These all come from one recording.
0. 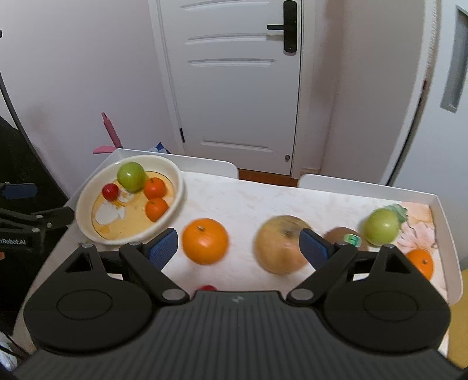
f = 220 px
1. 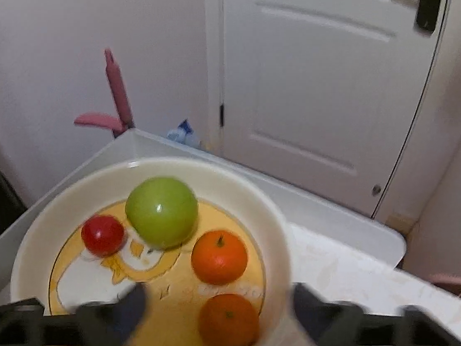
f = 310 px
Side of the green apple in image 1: left.
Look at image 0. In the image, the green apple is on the left.
